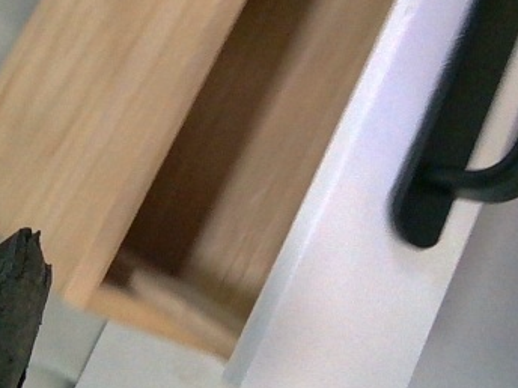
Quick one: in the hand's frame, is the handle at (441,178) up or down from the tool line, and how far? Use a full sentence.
For the arm to point straight at the handle at (441,178), its up/down shift in the gripper's own frame is 35 millimeters down.

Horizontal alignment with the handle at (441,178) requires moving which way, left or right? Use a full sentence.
Relative to my fingers, the handle at (441,178) is on my right.

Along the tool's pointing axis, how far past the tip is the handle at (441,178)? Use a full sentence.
The handle at (441,178) lies ahead of the gripper tips, along the gripper axis, by 79 millimeters.

